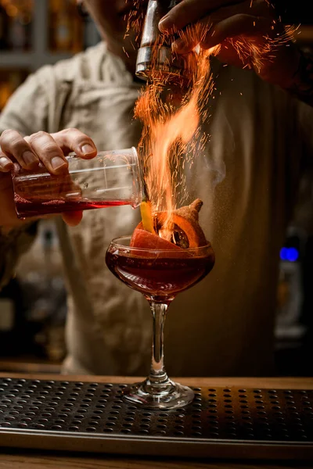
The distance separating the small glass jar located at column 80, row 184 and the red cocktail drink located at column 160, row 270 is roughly 11.0 cm.
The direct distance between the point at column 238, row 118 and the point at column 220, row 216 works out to 20.0 cm.
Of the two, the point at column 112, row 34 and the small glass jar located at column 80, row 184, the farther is the point at column 112, row 34.
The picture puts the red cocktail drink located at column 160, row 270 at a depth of 76.4 cm.
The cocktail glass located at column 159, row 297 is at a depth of 80.4 cm.
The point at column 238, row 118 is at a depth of 105.5 cm.
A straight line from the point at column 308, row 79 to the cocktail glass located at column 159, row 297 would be 30.1 cm long.
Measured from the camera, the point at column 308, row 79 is 93.3 cm away.
